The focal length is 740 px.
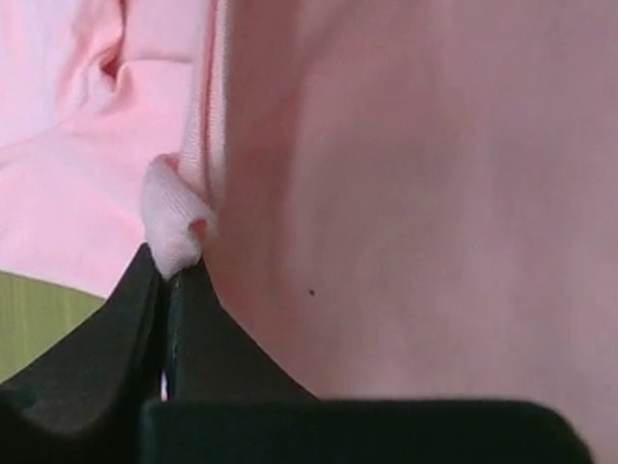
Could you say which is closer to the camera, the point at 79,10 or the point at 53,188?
the point at 79,10

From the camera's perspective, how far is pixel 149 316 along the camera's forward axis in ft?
0.340

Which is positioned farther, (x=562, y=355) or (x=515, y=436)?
(x=562, y=355)

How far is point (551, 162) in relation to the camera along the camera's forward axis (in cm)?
19.9

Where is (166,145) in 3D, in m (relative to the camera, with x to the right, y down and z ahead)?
(-0.057, -0.035, 0.288)

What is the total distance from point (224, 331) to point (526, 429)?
67 millimetres

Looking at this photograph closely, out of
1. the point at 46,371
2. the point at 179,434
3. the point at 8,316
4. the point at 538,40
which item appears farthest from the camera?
the point at 8,316

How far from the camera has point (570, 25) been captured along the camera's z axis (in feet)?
0.626

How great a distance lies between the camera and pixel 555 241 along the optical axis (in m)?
0.201

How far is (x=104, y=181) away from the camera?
318 mm

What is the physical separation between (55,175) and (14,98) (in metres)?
0.050

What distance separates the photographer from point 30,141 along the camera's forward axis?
0.347 meters

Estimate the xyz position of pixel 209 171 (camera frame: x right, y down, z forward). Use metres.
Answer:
(-0.020, -0.012, 0.146)

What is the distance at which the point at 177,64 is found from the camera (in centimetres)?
27.9

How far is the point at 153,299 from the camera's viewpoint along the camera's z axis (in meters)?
0.110

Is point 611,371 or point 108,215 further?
point 108,215

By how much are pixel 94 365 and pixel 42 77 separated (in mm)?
282

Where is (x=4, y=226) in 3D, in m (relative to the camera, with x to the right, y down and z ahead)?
(-0.161, -0.003, 0.372)

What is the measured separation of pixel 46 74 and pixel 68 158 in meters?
0.042

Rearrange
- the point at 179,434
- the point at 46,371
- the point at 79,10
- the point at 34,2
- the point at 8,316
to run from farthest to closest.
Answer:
the point at 8,316 > the point at 34,2 > the point at 79,10 > the point at 46,371 > the point at 179,434

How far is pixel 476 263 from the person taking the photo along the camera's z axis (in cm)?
20.6

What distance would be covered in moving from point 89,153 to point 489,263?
0.191 meters
